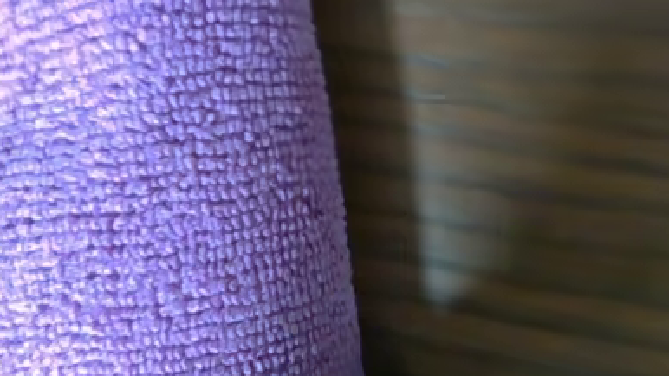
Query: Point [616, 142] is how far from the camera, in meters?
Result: approximately 0.079 meters
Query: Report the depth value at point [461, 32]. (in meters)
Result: approximately 0.085 meters
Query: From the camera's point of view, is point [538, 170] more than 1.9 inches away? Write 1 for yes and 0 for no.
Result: 1
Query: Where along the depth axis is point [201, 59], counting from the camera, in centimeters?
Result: approximately 8.6 centimeters
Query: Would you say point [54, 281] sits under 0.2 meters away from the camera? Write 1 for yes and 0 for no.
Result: 1
